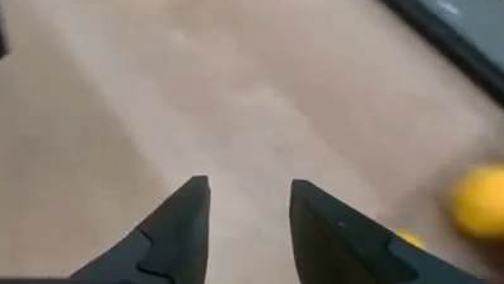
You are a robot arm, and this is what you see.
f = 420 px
what in-plane offset gets the end effector aligned with the lemon at <497, 204> in the wrist cam view Answer: Shift it 7.8 in right and 4.3 in down.
Tell me how much farther the gripper must advance to line up with the lemon at <497, 204>. Answer: Looks like 6.8 in.
